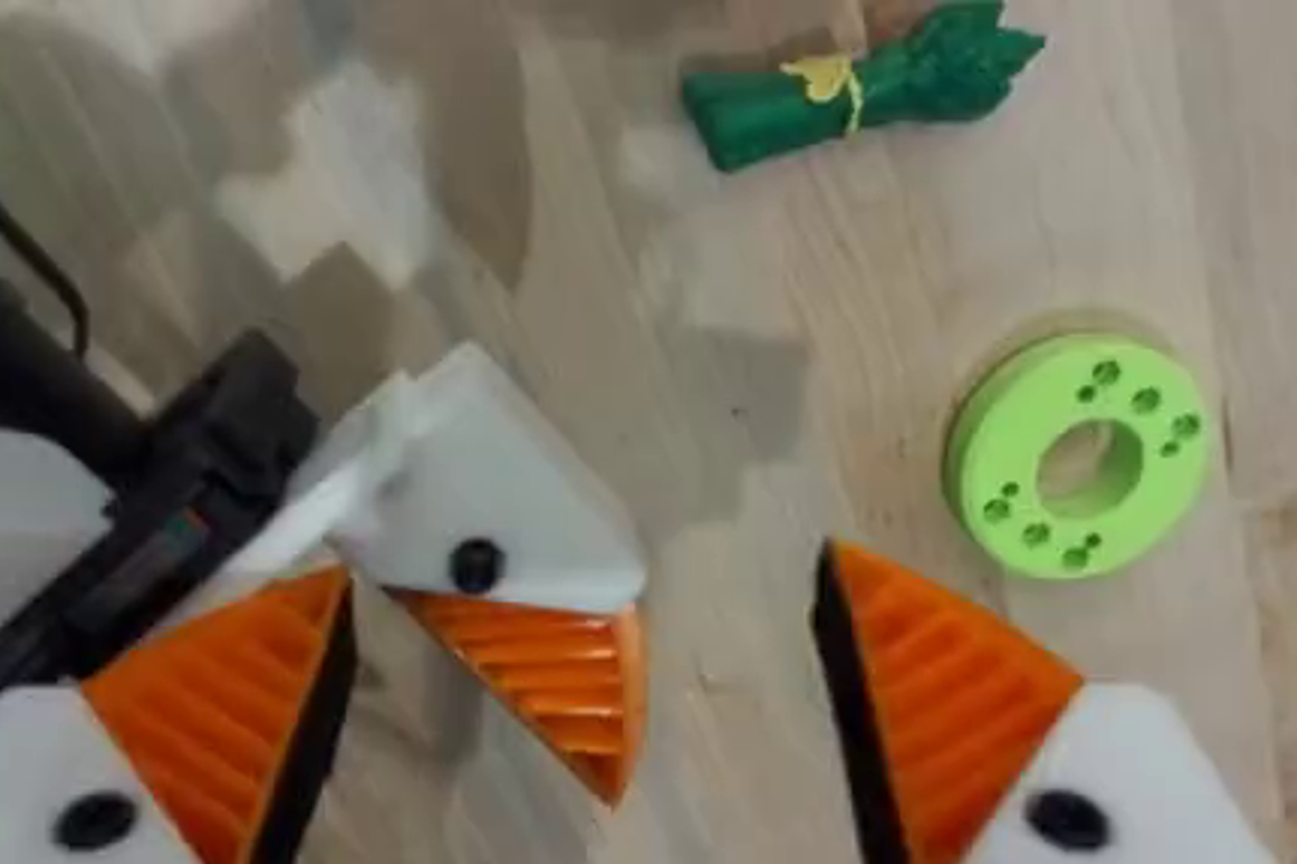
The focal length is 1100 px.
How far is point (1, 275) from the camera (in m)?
0.35
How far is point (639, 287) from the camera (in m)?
0.37
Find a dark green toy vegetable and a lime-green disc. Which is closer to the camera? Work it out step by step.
Dark green toy vegetable: at (937, 76), depth ~ 32.3 cm
Lime-green disc: at (1063, 531), depth ~ 38.9 cm
Compare the depths: 32.3 < 38.9
Closer to the camera: dark green toy vegetable
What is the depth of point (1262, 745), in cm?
45.9
